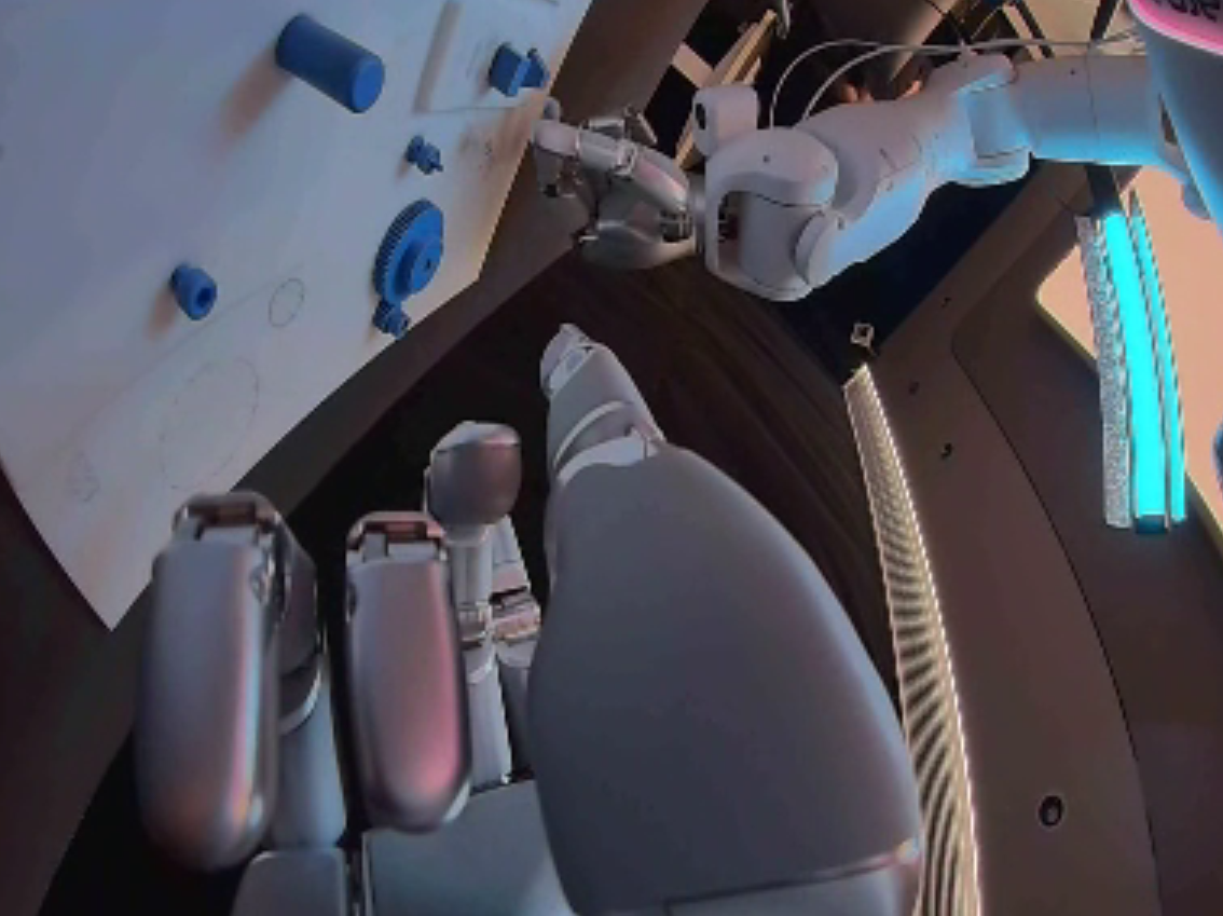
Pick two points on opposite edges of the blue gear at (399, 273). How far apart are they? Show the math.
True span ≈ 7.7 cm
Edge pixels: (375, 322), (435, 204)
Span in the image = √((435 − 375)² + (322 − 204)²) = 132 px
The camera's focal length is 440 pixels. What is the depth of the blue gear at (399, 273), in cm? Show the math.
Distance = focal length × true span / span in the image = 440 × 7.7 / 132 = 25.7 cm
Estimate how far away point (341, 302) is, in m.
0.231
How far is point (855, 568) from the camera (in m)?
1.806
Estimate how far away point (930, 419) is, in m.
2.135
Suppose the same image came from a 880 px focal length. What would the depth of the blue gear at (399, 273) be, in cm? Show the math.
Distance = focal length × true span / span in the image = 880 × 7.7 / 132 = 51.3 cm
